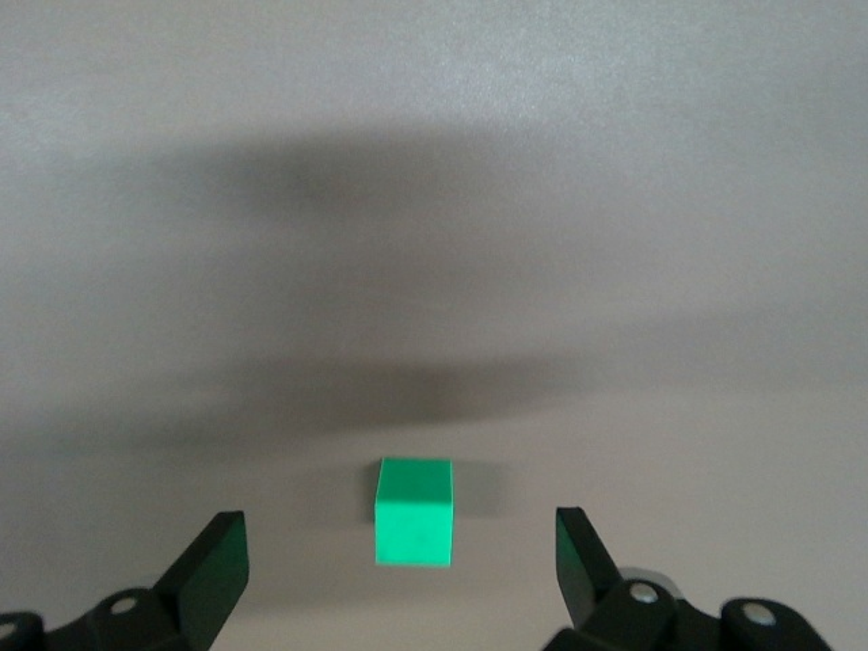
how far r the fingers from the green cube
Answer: I'd put it at 2.8 inches.
